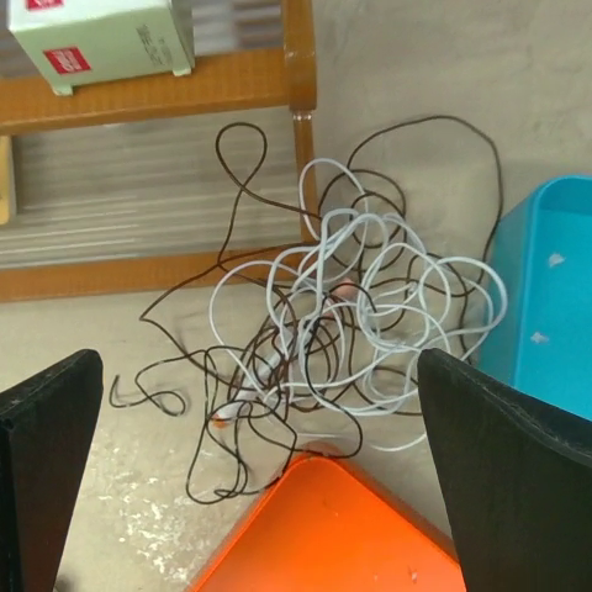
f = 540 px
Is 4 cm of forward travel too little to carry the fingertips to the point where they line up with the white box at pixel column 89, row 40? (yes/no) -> yes
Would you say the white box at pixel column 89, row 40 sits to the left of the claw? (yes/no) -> yes
